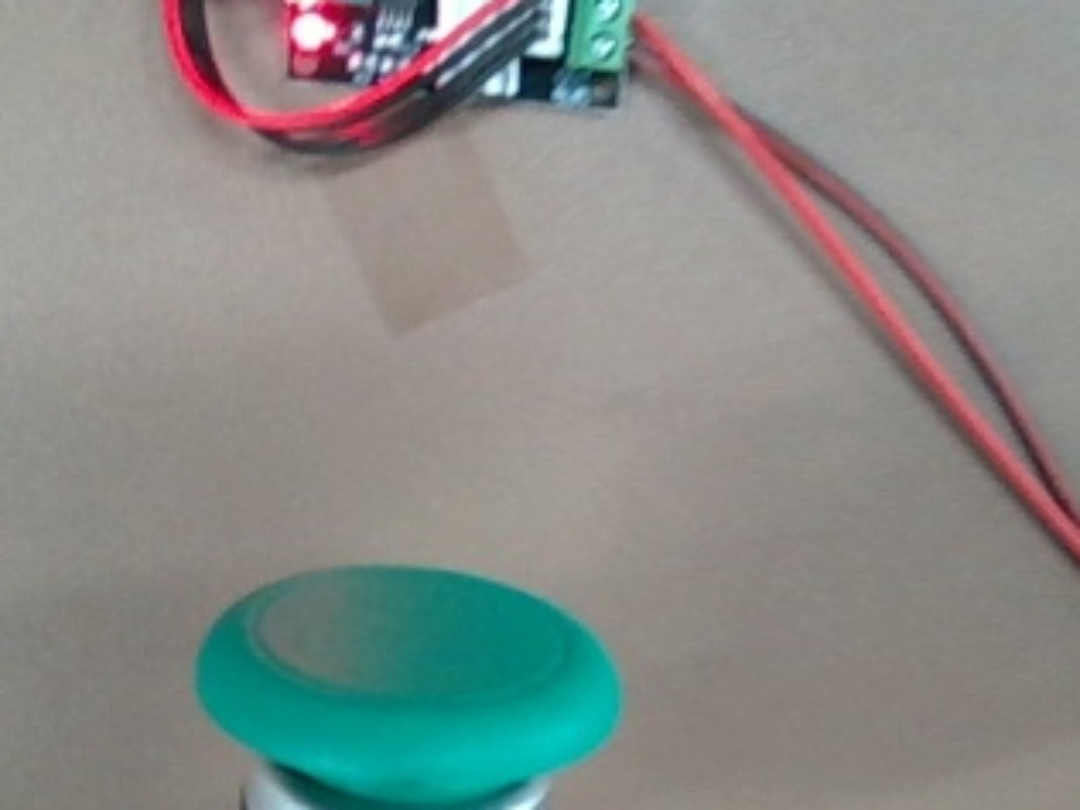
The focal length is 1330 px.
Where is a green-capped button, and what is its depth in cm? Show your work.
Location: (391, 685)
Edge pixels: (200, 662), (621, 709)
Apparent size = sqrt((621 - 200)**2 + (709 - 662)**2) = 424 px
Real size ~ 4.3 cm
Distance from the camera = focal length * real size / apparent size = 1330 * 4.3 / 424 = 13.5 cm
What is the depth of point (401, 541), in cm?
21.8
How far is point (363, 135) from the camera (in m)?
0.19
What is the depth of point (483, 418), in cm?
21.2
